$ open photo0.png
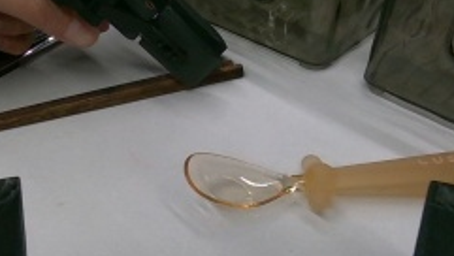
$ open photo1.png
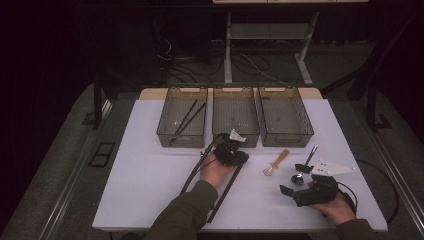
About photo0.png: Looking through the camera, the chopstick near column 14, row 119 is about 8 in away.
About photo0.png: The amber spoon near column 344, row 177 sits 7 in from the camera.
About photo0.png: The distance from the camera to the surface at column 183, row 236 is 6 in.
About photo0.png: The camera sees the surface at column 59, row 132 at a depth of 8 in.
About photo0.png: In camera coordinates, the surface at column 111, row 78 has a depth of 10 in.
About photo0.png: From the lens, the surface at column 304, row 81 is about 9 in away.
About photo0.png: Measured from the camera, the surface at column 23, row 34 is 9 in away.
